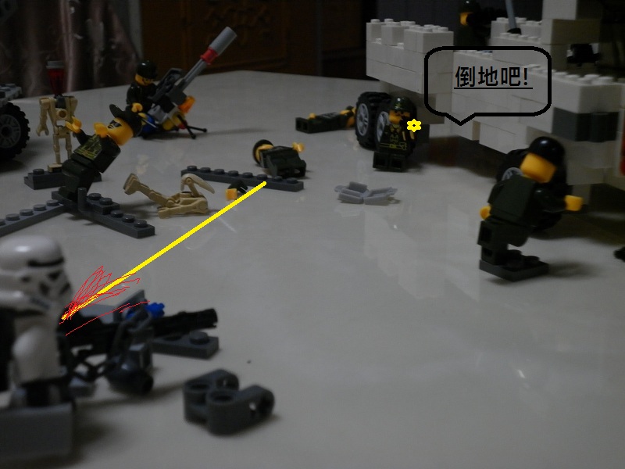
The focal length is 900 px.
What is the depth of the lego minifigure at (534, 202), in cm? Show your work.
Opposite edges: (560, 142), (491, 274)
Real span ≈ 4.9 cm
Span in the image = sqrt((560 - 491)^2 + (274 - 142)^2) = 149 px
Distance = focal length * real span / span in the image = 900 * 4.9 / 149 = 29.6 cm
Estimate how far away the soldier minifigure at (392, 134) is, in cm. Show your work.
Opposite edges: (408, 98), (384, 170)
Real span ≈ 3.8 cm
Span in the image = sqrt((408 - 384)^2 + (170 - 98)^2) = 76 px
Distance = focal length * real span / span in the image = 900 * 3.8 / 76 = 45.0 cm
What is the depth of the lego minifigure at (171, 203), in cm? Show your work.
Opposite edges: (123, 190), (214, 191)
Real span ≈ 3.8 cm
Span in the image = sqrt((214 - 123)^2 + (191 - 190)^2) = 91 px
Distance = focal length * real span / span in the image = 900 * 3.8 / 91 = 37.6 cm
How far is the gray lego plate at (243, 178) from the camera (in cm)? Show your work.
Opposite edges: (181, 171), (303, 185)
Real span ≈ 5.9 cm
Span in the image = sqrt((303 - 181)^2 + (185 - 171)^2) = 123 px
Distance = focal length * real span / span in the image = 900 * 5.9 / 123 = 43.2 cm
